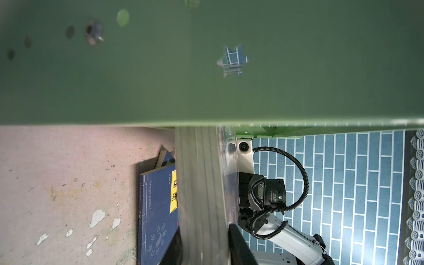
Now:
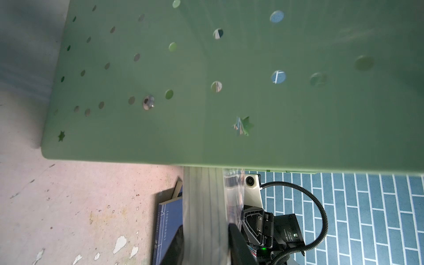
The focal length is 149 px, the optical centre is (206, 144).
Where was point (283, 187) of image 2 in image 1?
[268, 153]
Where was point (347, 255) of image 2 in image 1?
[319, 209]
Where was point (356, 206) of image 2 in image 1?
[332, 167]
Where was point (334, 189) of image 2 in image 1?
[315, 153]
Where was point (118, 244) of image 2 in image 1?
[94, 218]
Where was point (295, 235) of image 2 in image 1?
[279, 197]
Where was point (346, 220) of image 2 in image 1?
[321, 181]
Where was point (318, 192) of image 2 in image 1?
[300, 156]
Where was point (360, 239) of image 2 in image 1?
[331, 196]
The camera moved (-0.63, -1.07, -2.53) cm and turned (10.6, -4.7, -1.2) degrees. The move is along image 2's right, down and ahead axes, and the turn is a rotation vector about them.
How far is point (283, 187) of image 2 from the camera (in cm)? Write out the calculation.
In image 1: (268, 153)
Lens distortion: small
With the camera's turn undone = (268, 153) rotated by (-10.6, 4.7, 1.2) degrees = (285, 184)
Disparity in y = 184 - 187 = -3 px, too small to triangulate
Depth by eye ≈ 74.6 cm
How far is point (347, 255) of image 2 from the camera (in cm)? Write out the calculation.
In image 1: (319, 209)
Lens distortion: small, but non-square pixels can throw off triangulation
Depth by eye ≈ 62.5 cm
